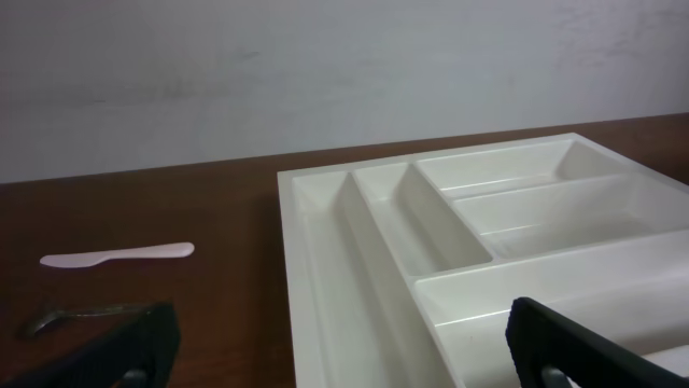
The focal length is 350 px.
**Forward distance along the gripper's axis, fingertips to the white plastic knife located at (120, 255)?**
0.247 m

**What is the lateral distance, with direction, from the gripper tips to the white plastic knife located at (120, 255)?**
0.253 m left

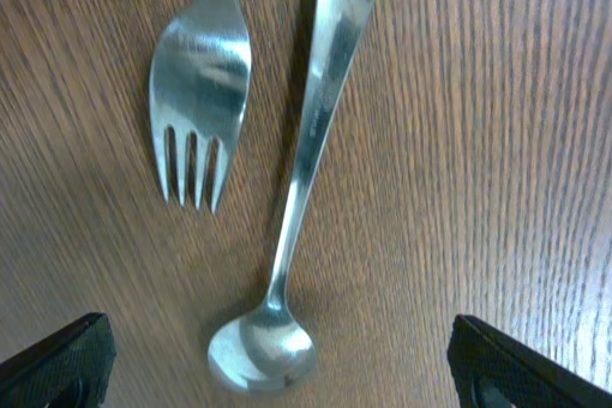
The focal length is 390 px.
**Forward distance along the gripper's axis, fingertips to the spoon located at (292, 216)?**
0.047 m

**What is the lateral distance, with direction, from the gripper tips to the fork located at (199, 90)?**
0.020 m left

